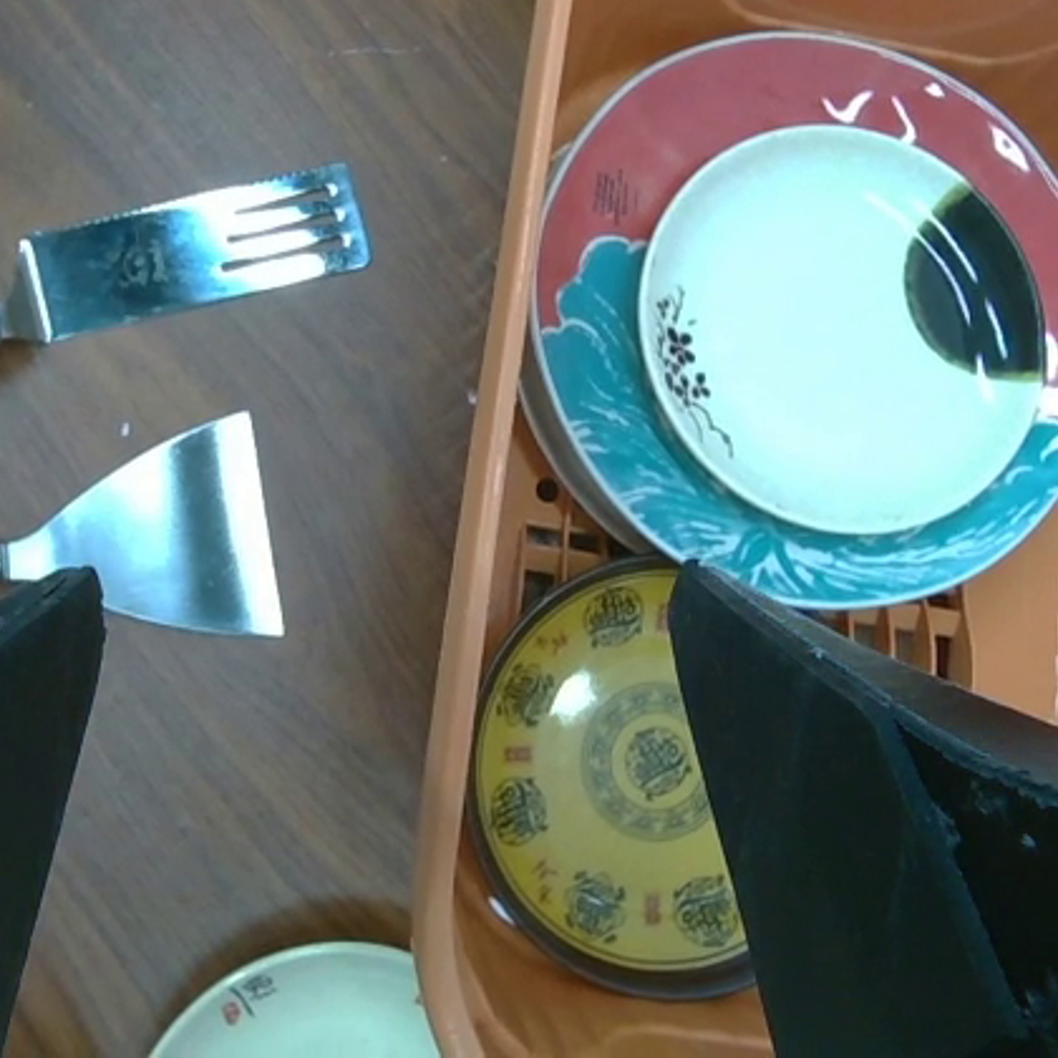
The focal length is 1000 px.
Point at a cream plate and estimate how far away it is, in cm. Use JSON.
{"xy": [845, 328], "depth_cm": 36.4}
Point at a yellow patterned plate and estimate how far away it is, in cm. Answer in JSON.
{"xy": [588, 804], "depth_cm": 34.8}
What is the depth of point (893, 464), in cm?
35.2
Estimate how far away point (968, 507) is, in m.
0.349
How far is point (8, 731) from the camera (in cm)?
11.3
